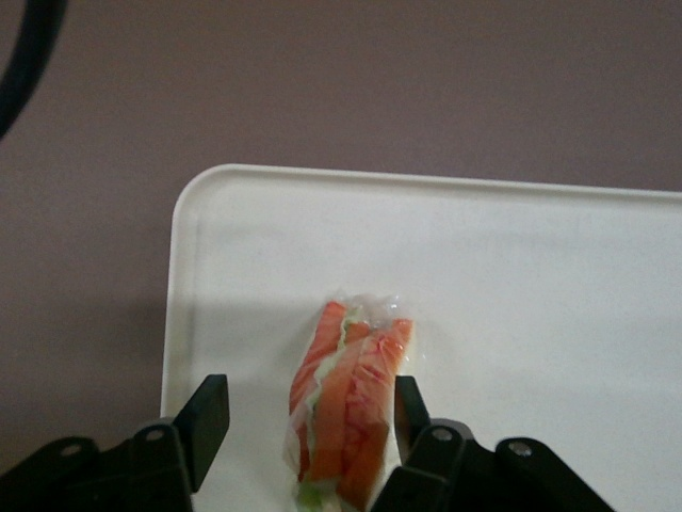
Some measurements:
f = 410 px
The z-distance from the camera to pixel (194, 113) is 9.6 inches.
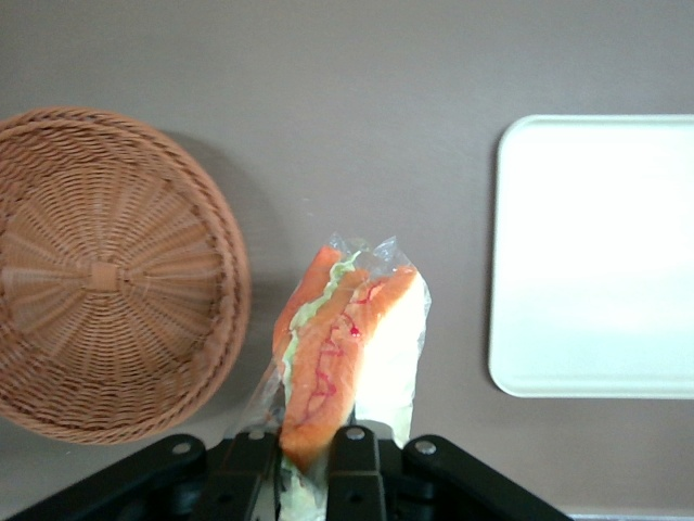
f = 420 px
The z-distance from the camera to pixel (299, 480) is 4.5 inches.
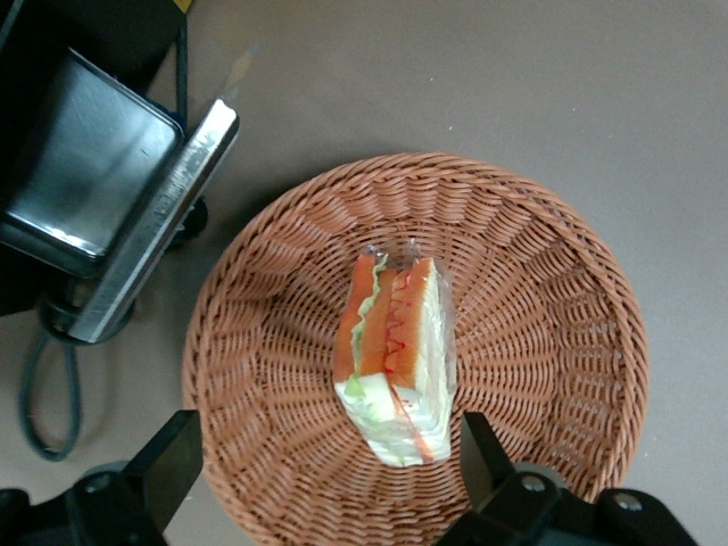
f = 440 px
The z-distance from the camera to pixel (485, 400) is 12.5 inches.
